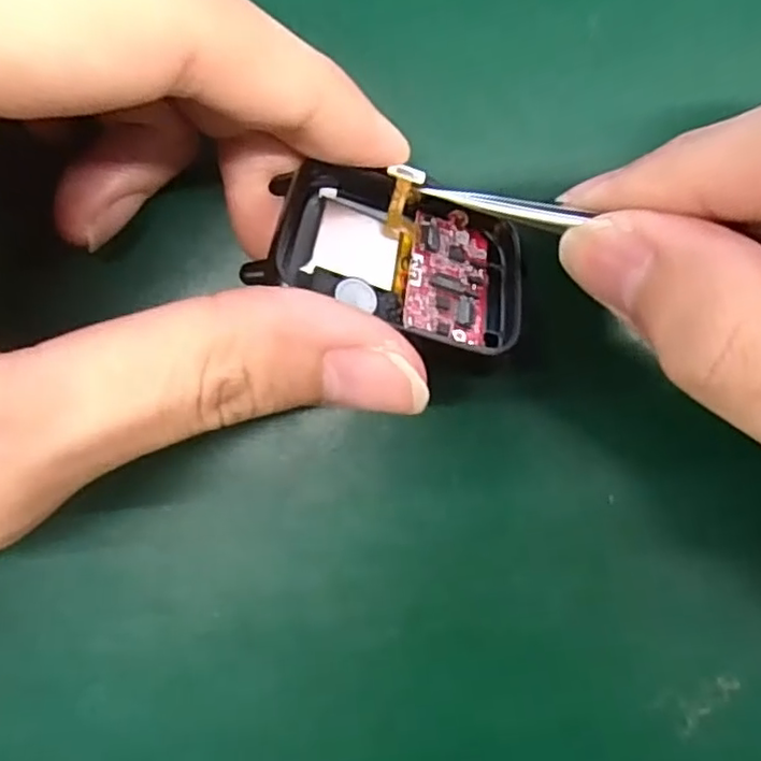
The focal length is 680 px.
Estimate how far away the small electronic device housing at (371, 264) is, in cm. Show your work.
Edge pixels: (245, 262), (515, 345)
Real size ~ 5.0 cm
Size in pixels = sqrt((515 - 245)**2 + (345 - 262)**2) = 282 px
Depth = focal length * real size / size in pixels = 680 * 5.0 / 282 = 12.1 cm
